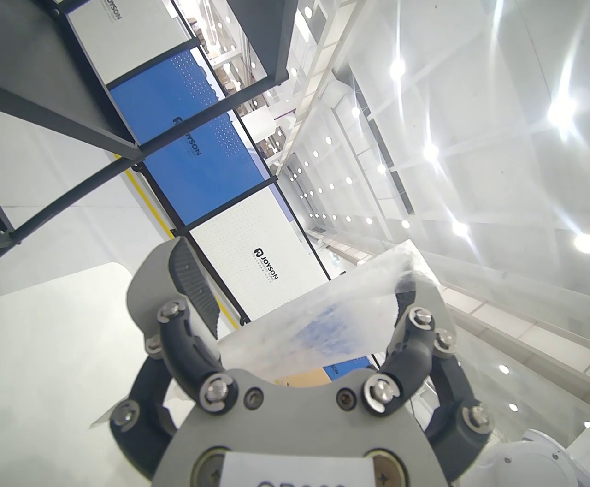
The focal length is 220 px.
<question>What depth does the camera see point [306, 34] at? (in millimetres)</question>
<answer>7433 millimetres.</answer>
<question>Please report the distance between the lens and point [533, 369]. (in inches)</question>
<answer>251.1 inches.</answer>
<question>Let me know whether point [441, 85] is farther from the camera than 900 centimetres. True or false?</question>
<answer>False.</answer>
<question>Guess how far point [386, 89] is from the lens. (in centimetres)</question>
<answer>739.5 centimetres.</answer>
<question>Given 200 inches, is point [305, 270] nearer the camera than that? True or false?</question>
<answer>True.</answer>
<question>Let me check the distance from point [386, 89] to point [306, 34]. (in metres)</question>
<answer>3.478 metres.</answer>
